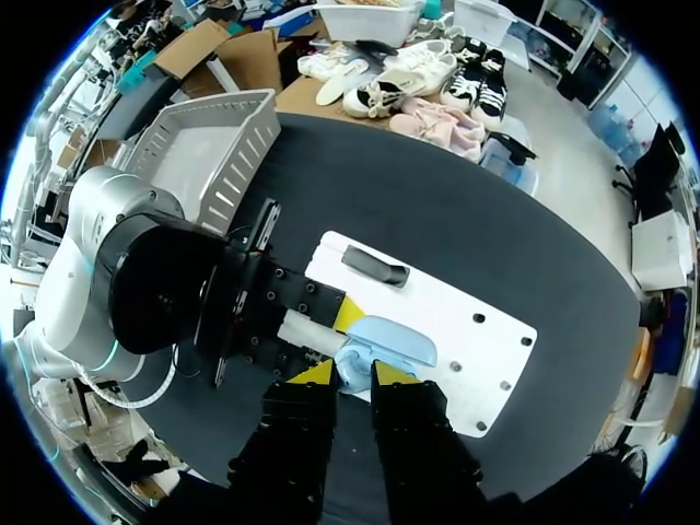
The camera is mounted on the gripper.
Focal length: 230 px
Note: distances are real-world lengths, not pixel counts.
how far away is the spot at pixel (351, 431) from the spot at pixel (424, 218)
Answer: ~280 millimeters.
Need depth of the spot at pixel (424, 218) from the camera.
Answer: ~262 millimeters.
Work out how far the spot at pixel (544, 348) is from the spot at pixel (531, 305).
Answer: ~68 millimeters.
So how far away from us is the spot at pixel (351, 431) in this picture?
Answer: ~241 millimeters.
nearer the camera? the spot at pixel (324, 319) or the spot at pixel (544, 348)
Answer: The spot at pixel (324, 319).
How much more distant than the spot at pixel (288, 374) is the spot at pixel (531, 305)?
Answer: ~109 millimeters.
